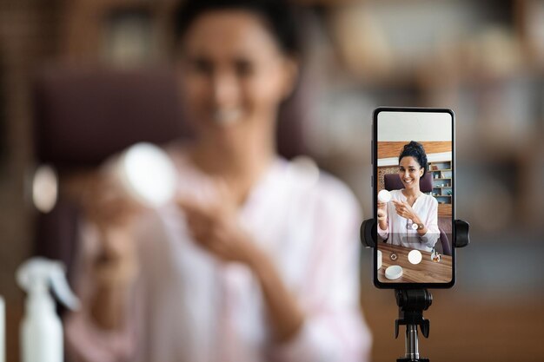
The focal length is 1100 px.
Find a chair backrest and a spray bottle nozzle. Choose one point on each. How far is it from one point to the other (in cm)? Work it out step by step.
Chair backrest: pixel (112, 128), depth ≈ 193.9 cm
Spray bottle nozzle: pixel (46, 278), depth ≈ 121.4 cm
Difference across the image ≈ 20.1 cm
Depth difference = 193.9 - 121.4 = 72.5 cm
Total distance = sqrt(difference across the image^2 + depth difference^2) = sqrt(20.1^2 + 72.5^2) = 75.2 cm
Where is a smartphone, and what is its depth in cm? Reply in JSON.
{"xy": [414, 197], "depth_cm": 101.3}
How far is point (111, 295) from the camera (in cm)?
170.6
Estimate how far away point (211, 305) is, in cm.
187.2
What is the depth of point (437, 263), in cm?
102.7
